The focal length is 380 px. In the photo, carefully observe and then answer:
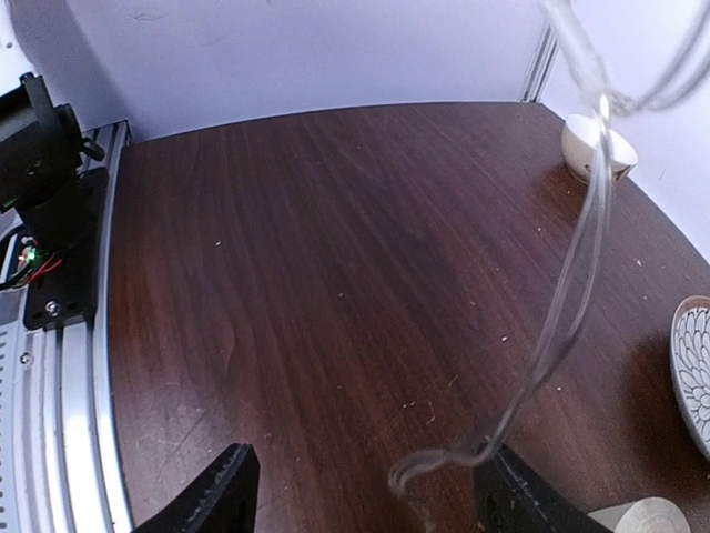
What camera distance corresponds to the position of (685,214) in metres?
0.44

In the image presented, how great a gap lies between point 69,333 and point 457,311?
1.010 feet

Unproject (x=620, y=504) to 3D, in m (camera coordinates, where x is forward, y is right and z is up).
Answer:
(0.190, 0.190, -0.176)

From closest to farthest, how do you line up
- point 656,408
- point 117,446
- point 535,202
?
point 117,446
point 656,408
point 535,202

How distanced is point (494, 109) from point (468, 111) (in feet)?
0.19

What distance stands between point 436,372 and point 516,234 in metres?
0.18

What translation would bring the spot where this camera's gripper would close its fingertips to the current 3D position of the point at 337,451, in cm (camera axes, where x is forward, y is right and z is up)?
(11.7, -1.5, -5.9)

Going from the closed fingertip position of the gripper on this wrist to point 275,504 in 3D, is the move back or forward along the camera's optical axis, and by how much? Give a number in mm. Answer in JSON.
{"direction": "forward", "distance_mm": 91}

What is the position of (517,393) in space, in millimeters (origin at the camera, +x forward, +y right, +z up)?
(247, 114, -94)

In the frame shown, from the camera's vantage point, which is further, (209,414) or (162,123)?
(162,123)

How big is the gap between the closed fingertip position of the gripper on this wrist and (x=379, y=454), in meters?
0.13

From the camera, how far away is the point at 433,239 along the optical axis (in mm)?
337

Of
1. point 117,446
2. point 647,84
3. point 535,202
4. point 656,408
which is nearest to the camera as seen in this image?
point 117,446

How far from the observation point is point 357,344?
25.9 cm

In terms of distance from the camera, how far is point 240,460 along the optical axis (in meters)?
0.09

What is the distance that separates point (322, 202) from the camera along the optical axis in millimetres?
351

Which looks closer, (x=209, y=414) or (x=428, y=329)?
(x=209, y=414)

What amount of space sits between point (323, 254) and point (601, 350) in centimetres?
25.8

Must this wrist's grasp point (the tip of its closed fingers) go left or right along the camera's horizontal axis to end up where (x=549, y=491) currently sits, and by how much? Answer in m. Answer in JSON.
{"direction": "right", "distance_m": 0.039}

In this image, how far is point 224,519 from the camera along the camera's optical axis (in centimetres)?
7.1

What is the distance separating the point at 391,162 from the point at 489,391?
10.46 inches

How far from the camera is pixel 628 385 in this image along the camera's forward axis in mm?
255

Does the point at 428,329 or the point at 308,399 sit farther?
the point at 428,329

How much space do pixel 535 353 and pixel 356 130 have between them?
1.072ft

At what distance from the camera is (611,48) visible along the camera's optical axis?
46.8 cm

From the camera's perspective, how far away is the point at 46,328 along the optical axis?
221mm

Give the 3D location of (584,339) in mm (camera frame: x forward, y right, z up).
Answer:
(283, 194, -65)
